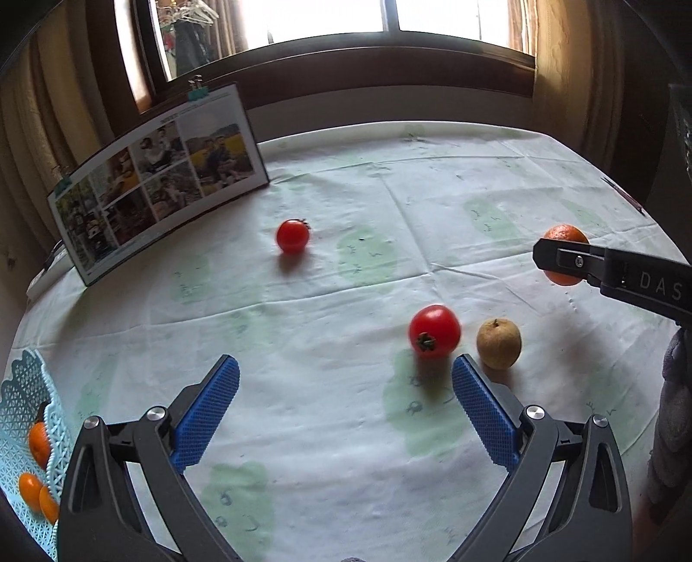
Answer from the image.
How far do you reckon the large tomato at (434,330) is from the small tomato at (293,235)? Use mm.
Close to 127 mm.
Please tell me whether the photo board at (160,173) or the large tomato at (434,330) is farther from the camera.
The photo board, by depth.
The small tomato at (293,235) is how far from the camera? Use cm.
The camera is 19.9 cm from the small tomato at (293,235).
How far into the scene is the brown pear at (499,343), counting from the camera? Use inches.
I'd estimate 4.6 in.
